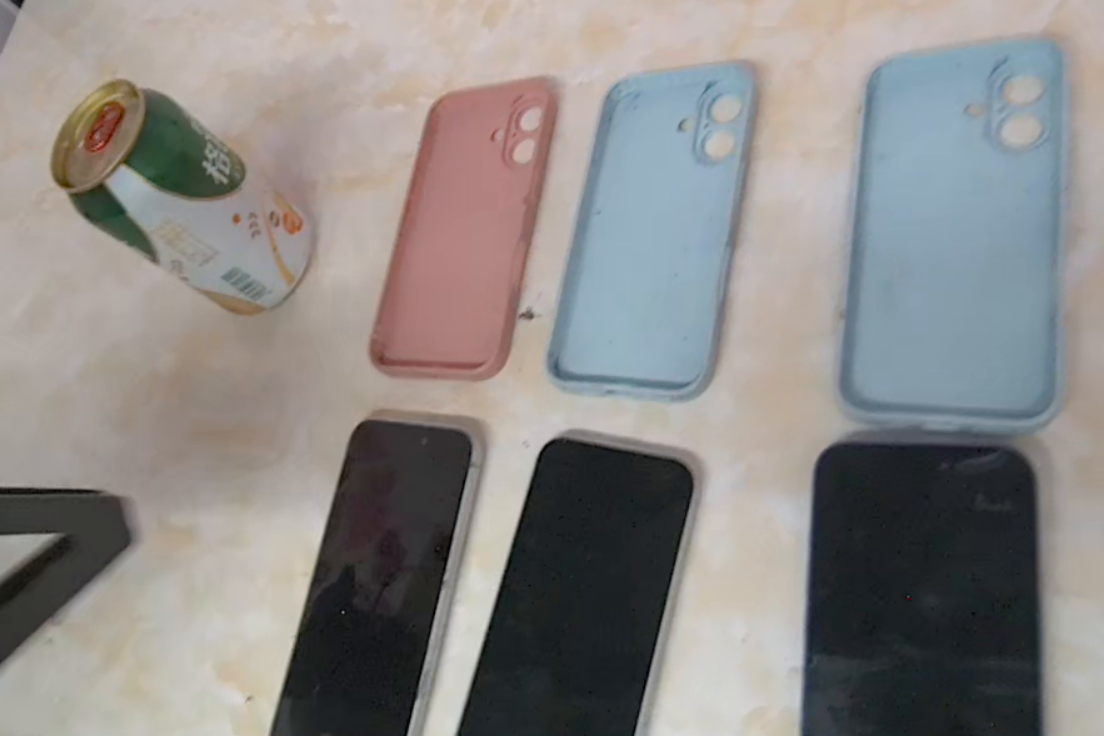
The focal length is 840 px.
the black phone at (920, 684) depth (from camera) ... 27.1cm
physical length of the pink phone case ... 15.4cm
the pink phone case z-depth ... 41.1cm
